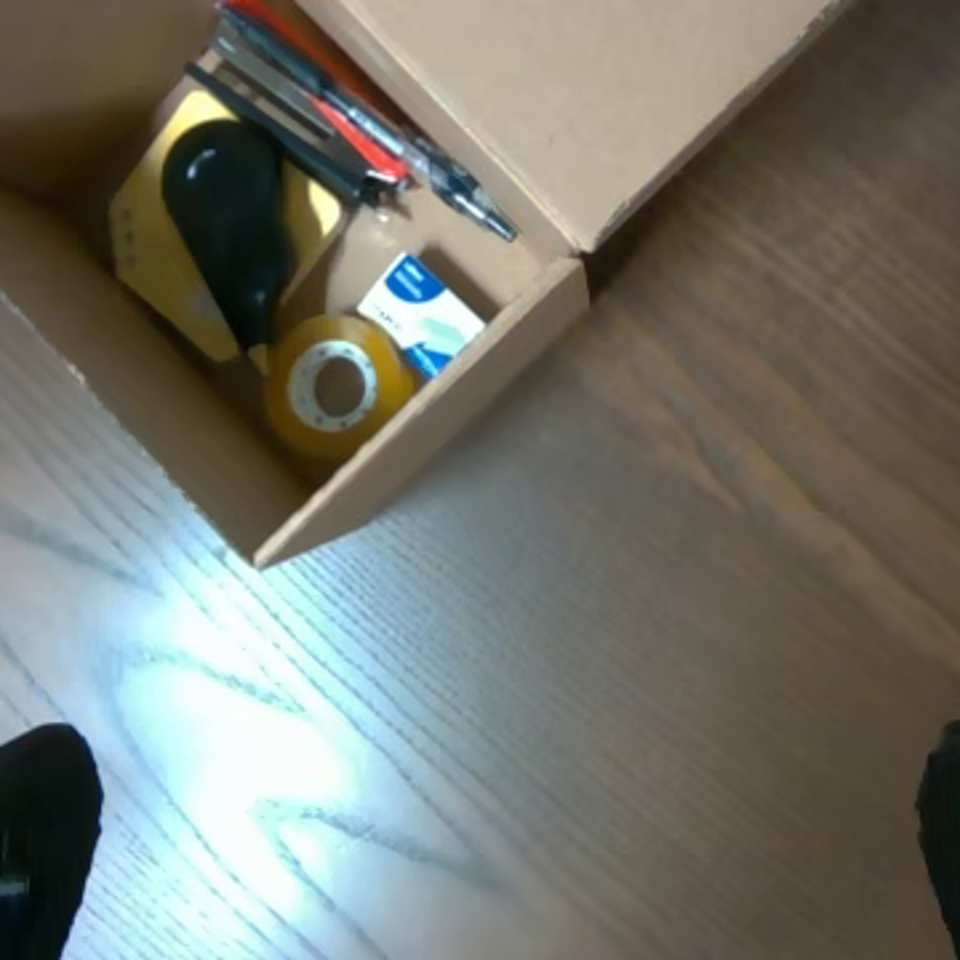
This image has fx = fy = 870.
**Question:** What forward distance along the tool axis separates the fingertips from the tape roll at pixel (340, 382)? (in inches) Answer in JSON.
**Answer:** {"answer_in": 9.7}

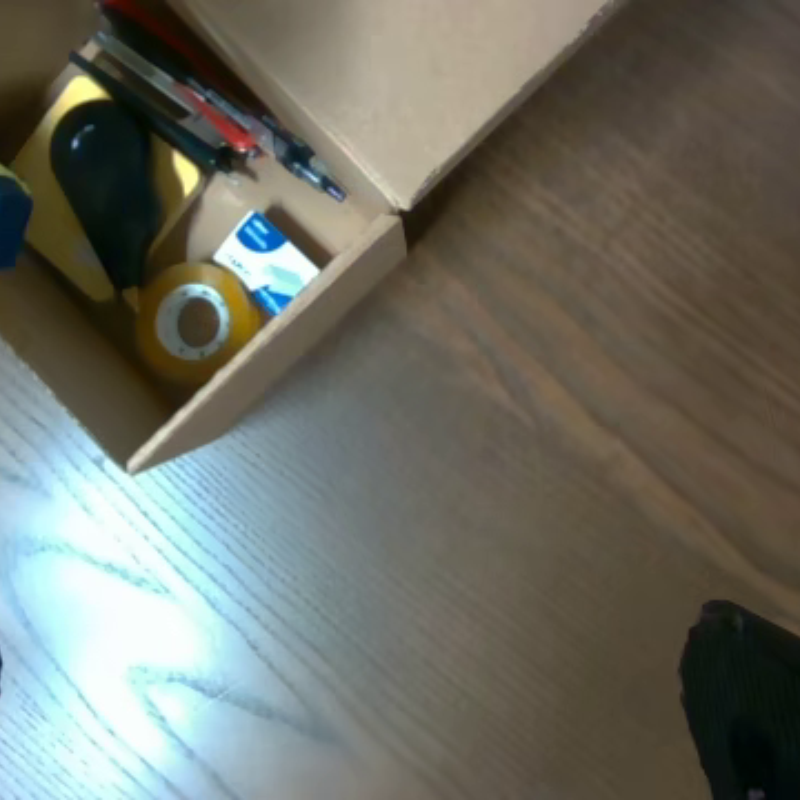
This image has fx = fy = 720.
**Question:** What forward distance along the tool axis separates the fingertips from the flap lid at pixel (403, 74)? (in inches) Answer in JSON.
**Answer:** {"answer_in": 7.3}

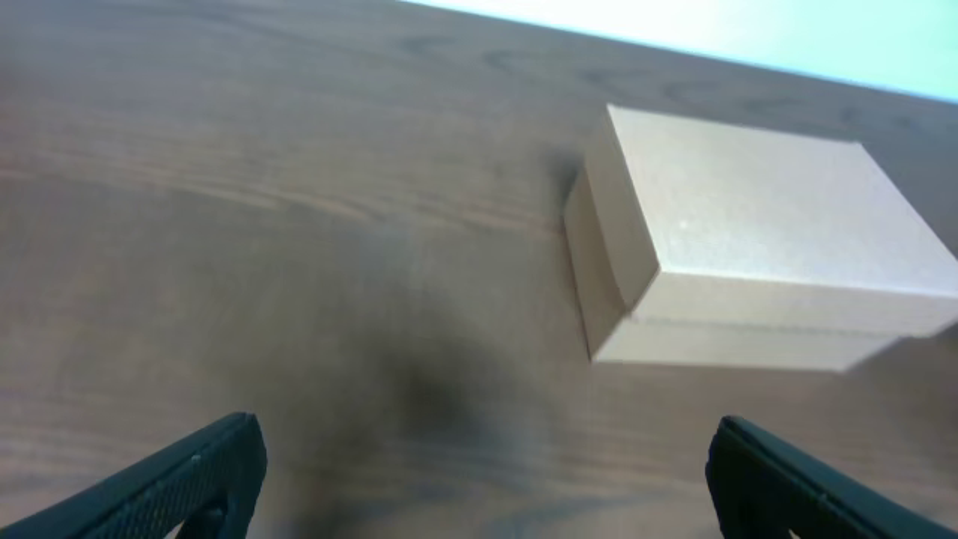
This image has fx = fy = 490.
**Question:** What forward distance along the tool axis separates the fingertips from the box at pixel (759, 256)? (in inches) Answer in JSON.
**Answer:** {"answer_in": 6.1}

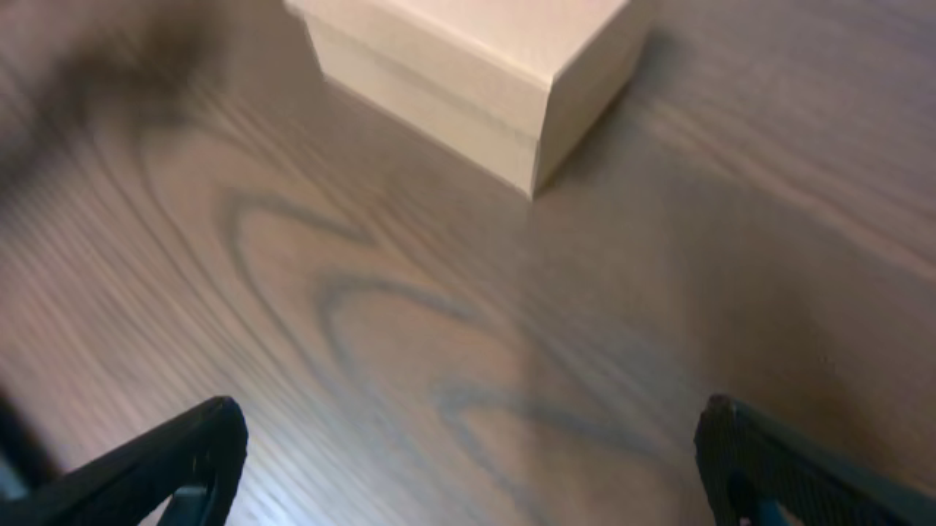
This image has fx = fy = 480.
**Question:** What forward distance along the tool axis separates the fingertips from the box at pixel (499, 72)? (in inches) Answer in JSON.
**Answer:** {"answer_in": 6.8}

